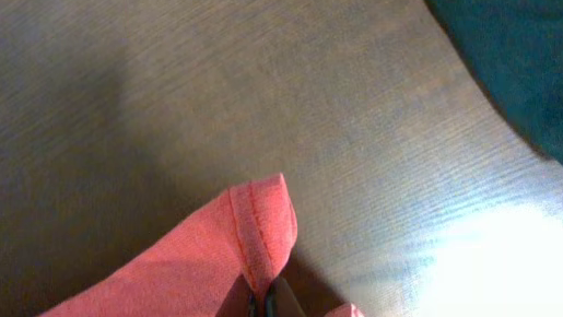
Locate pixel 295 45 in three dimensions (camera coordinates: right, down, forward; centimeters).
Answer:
(0.9, -7.0, 22.3)

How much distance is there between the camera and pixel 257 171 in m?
0.227

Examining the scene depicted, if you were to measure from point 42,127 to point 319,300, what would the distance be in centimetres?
21.9

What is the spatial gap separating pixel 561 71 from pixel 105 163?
279 millimetres

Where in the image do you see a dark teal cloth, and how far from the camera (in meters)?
[525, 45], 0.208 meters

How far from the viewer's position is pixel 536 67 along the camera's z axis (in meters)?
0.208

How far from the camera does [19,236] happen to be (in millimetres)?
235

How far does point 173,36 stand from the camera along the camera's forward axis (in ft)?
0.738

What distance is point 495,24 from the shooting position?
209mm

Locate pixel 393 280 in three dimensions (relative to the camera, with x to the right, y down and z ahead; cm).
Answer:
(7.0, 7.7, 22.7)

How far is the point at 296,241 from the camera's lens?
22.7 cm

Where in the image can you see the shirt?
(187, 274)

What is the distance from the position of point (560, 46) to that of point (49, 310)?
34.3 centimetres

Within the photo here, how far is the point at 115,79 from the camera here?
228 mm

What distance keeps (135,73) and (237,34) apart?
0.072 metres

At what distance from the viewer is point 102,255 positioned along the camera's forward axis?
0.233m
